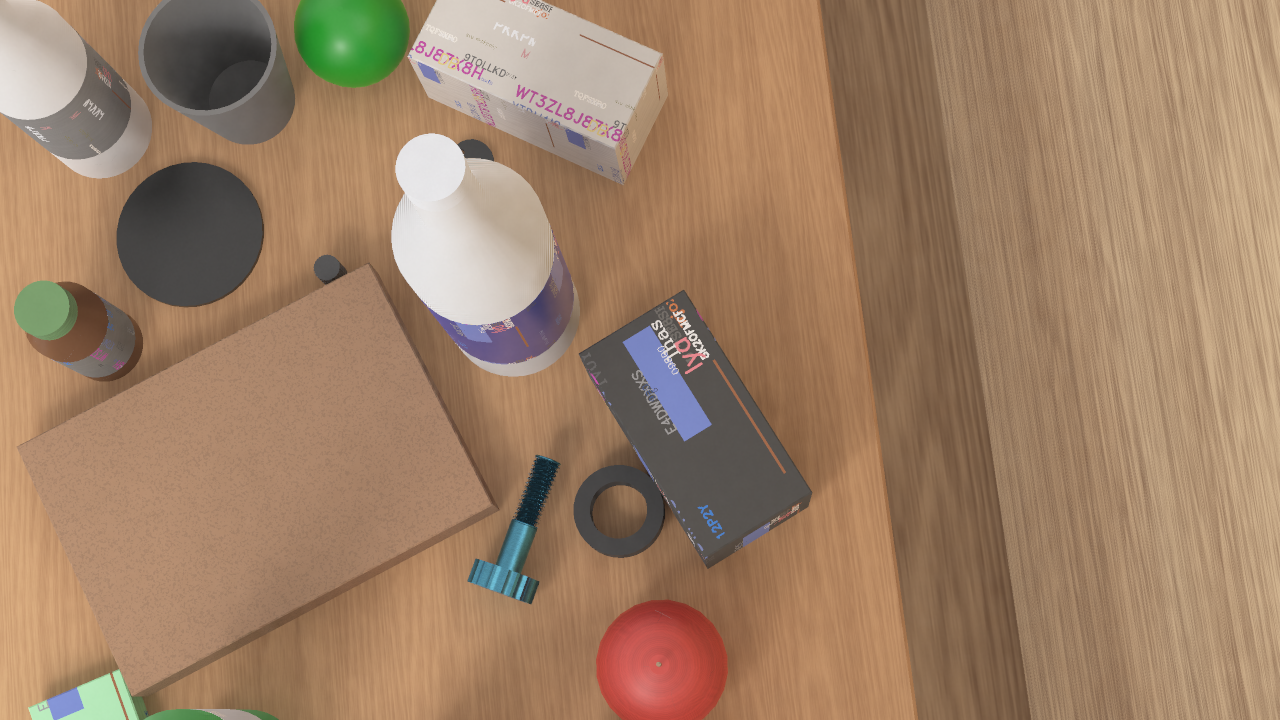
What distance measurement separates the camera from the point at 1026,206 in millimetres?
1407

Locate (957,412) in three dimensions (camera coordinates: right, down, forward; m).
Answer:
(0.289, 0.048, 1.743)

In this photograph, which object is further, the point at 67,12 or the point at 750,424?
the point at 67,12

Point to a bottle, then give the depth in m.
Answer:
(79, 329), 1.035 m

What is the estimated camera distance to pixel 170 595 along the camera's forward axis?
3.486 feet

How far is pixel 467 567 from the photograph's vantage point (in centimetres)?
108.7

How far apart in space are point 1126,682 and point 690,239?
16.70 inches

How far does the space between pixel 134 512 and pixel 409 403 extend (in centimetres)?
16.5

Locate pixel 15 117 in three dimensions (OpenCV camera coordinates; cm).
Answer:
(-33.4, -13.0, 102.6)

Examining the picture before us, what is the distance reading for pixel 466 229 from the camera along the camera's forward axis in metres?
0.867

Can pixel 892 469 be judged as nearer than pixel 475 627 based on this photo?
No

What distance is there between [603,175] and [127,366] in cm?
29.7

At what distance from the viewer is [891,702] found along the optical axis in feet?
3.478

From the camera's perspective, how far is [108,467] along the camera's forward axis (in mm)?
1078

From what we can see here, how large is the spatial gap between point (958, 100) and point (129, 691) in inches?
36.60

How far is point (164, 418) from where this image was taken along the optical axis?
3.547ft

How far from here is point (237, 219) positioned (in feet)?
3.698

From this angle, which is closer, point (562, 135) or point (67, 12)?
point (562, 135)
